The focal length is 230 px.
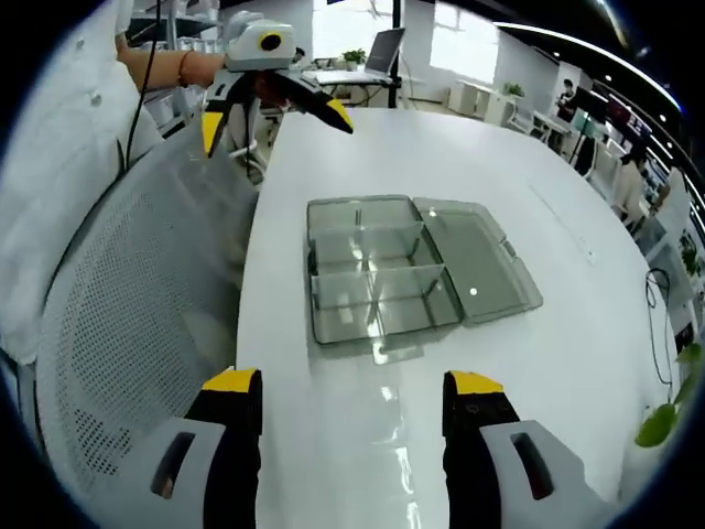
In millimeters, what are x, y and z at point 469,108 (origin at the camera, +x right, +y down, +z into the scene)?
(2293, -3182, 3369)

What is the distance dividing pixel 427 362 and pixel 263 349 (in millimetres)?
148

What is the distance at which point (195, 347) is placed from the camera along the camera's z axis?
0.170m

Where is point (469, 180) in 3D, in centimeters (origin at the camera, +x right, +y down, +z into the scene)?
(22.3, -17.2, 38.5)

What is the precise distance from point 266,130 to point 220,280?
109.07 inches

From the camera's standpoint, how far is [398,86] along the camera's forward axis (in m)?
0.759

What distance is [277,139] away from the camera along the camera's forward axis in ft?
1.585

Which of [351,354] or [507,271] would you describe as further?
[507,271]

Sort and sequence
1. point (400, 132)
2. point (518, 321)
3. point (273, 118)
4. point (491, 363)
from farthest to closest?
point (273, 118)
point (400, 132)
point (518, 321)
point (491, 363)

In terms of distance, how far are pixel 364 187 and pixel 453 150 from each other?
30.3cm

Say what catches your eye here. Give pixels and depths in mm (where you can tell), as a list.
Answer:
- grey mesh chair (144, 332)
- white table (332, 464): 134 mm
- clear plastic box (380, 277)

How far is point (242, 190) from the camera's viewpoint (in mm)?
313

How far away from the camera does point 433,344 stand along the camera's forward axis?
0.651 feet

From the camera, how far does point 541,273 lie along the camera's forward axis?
0.826ft

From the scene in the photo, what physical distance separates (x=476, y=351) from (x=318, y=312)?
0.515 ft

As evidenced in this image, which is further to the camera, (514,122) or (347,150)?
(514,122)

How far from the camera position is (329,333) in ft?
0.661

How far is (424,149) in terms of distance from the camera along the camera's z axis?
45.7 centimetres
